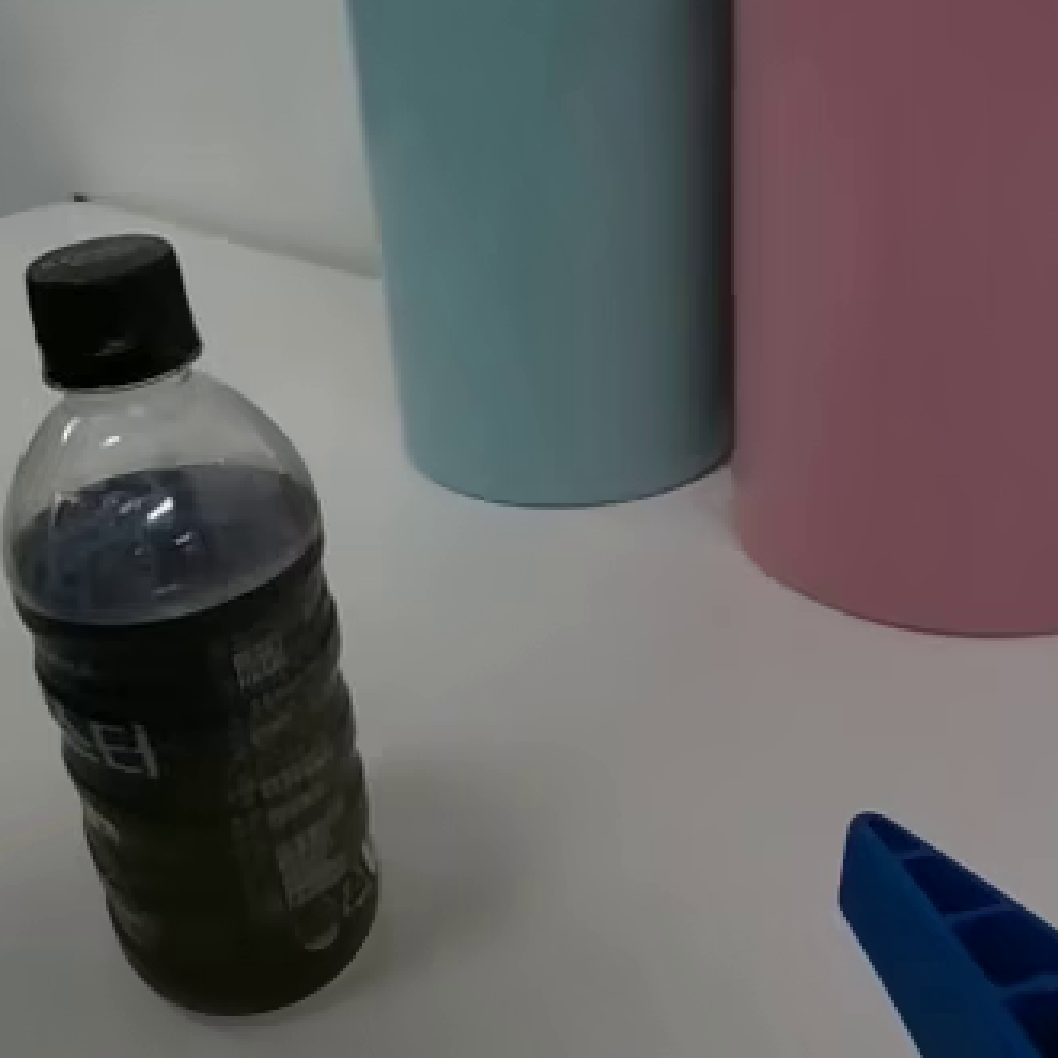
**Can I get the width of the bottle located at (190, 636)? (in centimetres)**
about 6.4 centimetres

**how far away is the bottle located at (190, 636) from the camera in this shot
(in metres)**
about 0.251 metres

